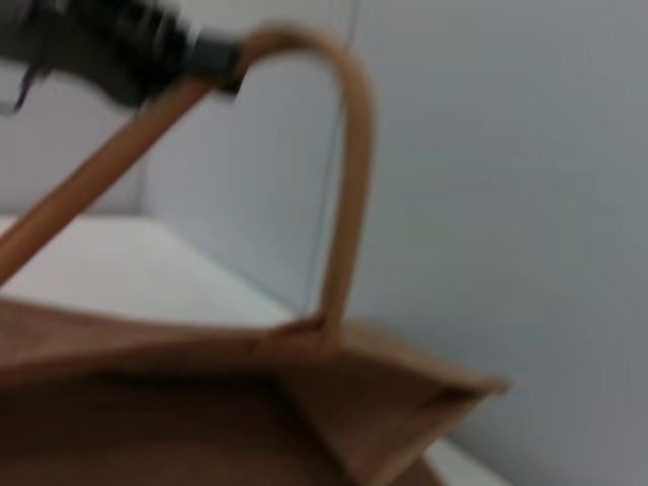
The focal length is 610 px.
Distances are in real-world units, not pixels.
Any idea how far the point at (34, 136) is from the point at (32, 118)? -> 21 millimetres.
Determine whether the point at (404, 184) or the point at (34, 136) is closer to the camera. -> The point at (404, 184).
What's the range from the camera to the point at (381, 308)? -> 507 millimetres.
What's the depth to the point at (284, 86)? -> 595 millimetres.
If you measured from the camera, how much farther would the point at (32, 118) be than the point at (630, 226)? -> 381 millimetres.
